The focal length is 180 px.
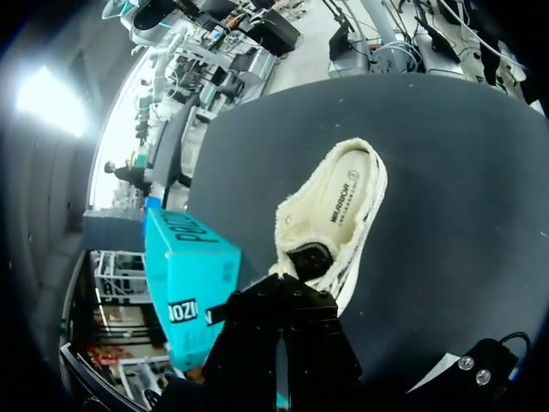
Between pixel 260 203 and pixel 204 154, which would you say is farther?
pixel 204 154

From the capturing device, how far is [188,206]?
2.057 feet

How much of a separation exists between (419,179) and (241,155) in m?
0.378

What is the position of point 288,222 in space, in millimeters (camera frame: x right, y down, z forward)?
(9, 12, 189)

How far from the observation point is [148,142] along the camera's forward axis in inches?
124.76

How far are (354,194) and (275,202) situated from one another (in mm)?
158

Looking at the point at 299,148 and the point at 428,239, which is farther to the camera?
the point at 299,148

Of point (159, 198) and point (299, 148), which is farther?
point (159, 198)

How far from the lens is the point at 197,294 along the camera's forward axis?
30.4 centimetres

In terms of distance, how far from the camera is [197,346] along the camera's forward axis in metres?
0.310

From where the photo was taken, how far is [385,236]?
0.196 metres

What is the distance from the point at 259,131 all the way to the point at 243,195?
15.2 cm

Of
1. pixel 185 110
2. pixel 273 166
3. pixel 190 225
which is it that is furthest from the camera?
pixel 185 110

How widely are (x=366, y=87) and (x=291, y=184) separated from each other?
220 mm

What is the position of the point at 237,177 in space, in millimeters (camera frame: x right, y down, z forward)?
(-102, -81, 422)

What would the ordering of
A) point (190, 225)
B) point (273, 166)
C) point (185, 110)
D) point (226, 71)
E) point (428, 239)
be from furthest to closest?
point (226, 71), point (185, 110), point (190, 225), point (273, 166), point (428, 239)

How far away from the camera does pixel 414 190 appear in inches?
6.90

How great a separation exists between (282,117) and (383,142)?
219mm

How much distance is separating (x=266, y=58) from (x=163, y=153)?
59.20 inches

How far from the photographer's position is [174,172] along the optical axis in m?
1.065

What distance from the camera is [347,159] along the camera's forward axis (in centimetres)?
20.8

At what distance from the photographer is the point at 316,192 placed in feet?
0.688

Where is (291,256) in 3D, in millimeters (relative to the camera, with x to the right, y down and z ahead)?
(12, 48, 187)
